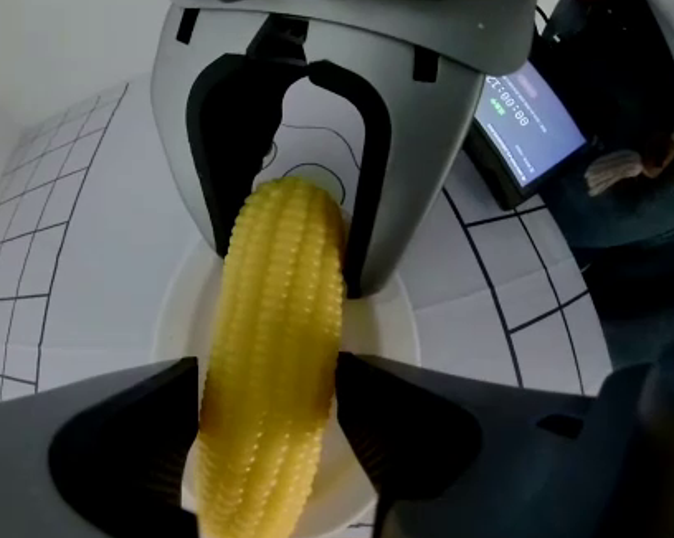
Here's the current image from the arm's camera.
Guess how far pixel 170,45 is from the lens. 5.0 cm
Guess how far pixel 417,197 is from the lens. 7.2 cm
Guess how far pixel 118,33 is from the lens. 14.7 cm
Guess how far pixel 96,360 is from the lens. 9.9 cm
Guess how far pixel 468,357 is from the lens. 12.5 cm
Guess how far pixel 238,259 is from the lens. 8.3 cm
